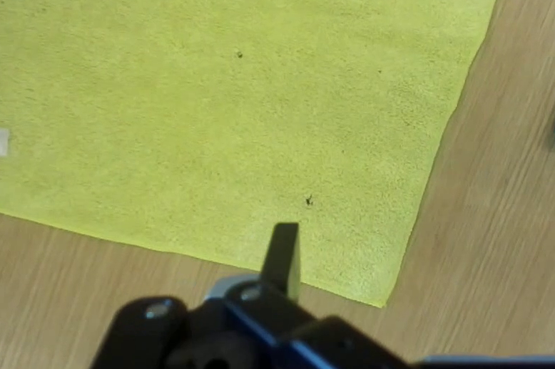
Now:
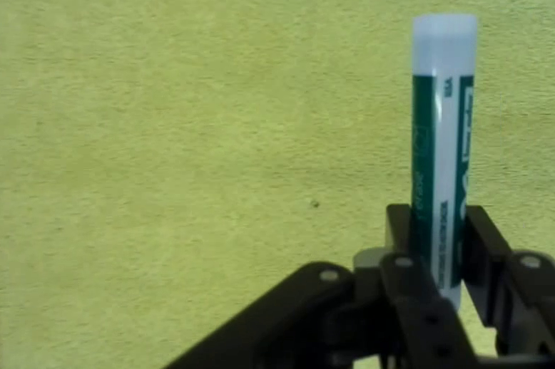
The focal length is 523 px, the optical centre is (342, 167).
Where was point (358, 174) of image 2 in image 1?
[277, 44]
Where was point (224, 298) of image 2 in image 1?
[148, 105]
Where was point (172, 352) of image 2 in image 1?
[93, 134]
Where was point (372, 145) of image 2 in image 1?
[293, 25]
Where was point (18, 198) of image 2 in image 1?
out of view
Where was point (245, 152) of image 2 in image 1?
[202, 0]
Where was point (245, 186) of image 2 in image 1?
[193, 25]
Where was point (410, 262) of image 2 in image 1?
on the gripper
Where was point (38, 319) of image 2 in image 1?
out of view
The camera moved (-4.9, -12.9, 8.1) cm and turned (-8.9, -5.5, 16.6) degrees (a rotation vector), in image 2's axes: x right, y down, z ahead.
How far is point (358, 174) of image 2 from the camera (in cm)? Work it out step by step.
Same point in image 1: (277, 44)
Lens distortion: small
Without the rotation = (277, 44) rotated by (8.9, 5.5, -16.6) degrees = (280, -25)
Shift in y = -25 - 174 = -199 px
Pixels from centre = -25 - 167 = -192 px
Depth = (focal length × move down - pixels from centre × move ahead) / shift = (523 × (-12.9) - (-192) × 8.1) / (-199) = (-6746.7 - (-1555.2)) / (-199) = -5191.5 / (-199) = 26.1 cm
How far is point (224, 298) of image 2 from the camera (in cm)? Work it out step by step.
Same point in image 1: (148, 105)
Lens distortion: small
Without the rotation = (148, 105) rotated by (8.9, 5.5, -16.6) degrees = (178, 76)
Shift in y = 76 - 298 = -222 px
Pixels from centre = 76 - 167 = -91 px
Depth = (focal length × move down - pixels from centre × move ahead) / shift = (523 × (-12.9) - (-91) × 8.1) / (-222) = (-6746.7 - (-737.1)) / (-222) = -6009.6 / (-222) = 27.1 cm
